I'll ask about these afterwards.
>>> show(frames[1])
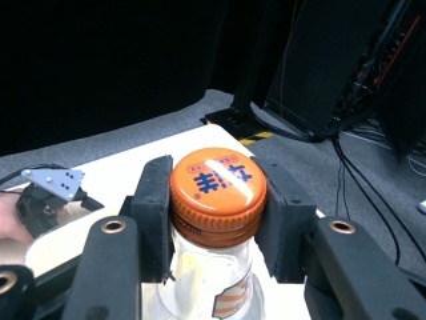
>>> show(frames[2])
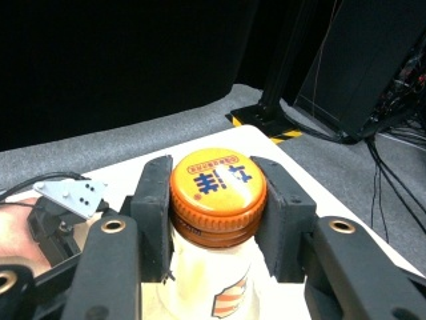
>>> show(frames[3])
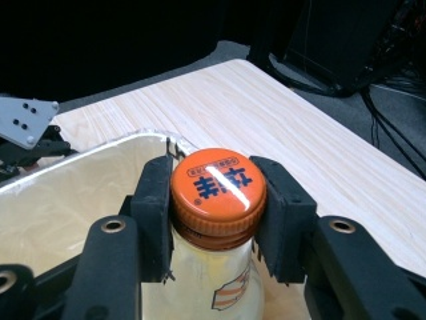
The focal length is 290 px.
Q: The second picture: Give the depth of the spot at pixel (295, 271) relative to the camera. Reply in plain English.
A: Roughly 8.2 centimetres.
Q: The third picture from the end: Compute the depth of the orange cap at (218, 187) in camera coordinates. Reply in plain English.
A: Around 8.2 centimetres.
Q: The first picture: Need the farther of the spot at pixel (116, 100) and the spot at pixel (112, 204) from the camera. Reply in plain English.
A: The spot at pixel (116, 100) is the farther one.
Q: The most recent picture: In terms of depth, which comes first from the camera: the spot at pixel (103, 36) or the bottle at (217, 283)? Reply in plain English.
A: The bottle at (217, 283) is in front.
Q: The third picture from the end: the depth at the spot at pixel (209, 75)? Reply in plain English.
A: Roughly 170.9 centimetres.
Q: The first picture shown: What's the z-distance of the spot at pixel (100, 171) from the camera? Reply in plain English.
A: I'd say 57.5 centimetres.
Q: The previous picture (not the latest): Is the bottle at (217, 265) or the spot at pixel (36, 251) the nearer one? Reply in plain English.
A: The bottle at (217, 265) sits closer.
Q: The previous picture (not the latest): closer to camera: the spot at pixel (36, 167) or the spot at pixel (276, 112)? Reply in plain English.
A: The spot at pixel (36, 167) is nearer.
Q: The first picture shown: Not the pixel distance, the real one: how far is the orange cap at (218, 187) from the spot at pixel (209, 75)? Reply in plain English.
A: Roughly 170.4 centimetres.
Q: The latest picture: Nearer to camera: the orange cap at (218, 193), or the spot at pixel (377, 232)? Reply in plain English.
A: The orange cap at (218, 193) is closer.
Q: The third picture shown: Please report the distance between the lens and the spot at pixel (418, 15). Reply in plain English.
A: Depth: 167.1 centimetres.
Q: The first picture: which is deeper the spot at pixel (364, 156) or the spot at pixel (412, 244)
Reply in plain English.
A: That would be the spot at pixel (364, 156).
